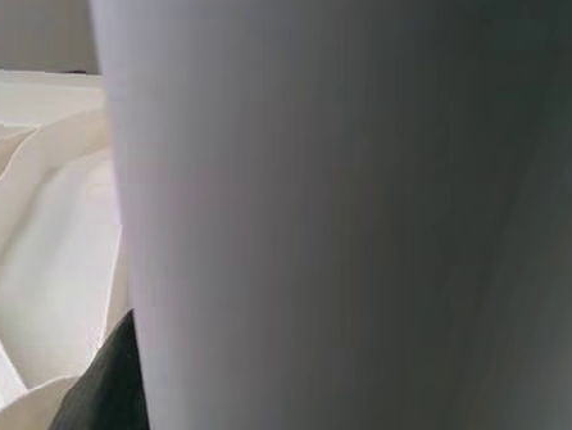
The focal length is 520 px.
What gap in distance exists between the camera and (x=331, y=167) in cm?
4.5

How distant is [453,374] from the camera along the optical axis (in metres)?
0.05

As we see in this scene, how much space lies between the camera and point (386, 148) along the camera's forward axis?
44 millimetres

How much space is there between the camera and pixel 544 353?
54 mm

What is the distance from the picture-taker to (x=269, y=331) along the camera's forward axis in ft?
0.17

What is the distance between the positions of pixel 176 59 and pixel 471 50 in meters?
0.03

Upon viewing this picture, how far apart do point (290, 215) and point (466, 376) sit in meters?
0.03

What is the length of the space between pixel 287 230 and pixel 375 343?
1.4 centimetres

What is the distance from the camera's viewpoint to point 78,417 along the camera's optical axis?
57 mm

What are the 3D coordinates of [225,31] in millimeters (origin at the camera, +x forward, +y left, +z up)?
(43, 5, 15)

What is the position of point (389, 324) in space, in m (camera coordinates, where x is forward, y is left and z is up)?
(0.050, -0.010, -0.010)

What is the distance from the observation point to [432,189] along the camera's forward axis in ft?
0.15

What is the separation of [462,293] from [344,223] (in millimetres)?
13

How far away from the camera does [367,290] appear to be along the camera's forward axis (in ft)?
0.16

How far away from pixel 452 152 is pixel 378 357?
2.1cm

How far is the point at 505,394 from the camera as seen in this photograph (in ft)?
0.18

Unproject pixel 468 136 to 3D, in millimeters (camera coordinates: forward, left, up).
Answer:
(44, -15, 6)
